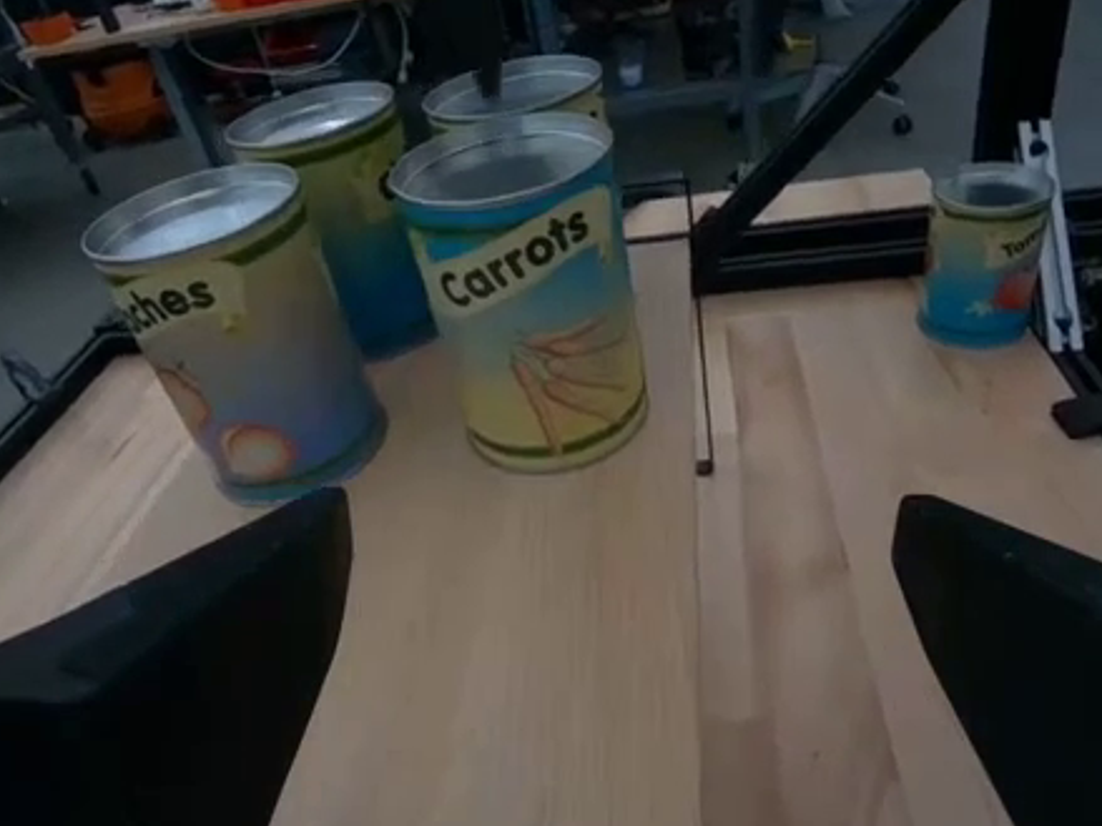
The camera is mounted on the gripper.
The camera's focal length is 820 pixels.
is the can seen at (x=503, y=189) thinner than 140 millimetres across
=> yes
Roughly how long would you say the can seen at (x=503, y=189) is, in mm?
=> around 116 millimetres
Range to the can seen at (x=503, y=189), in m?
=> around 0.236 metres
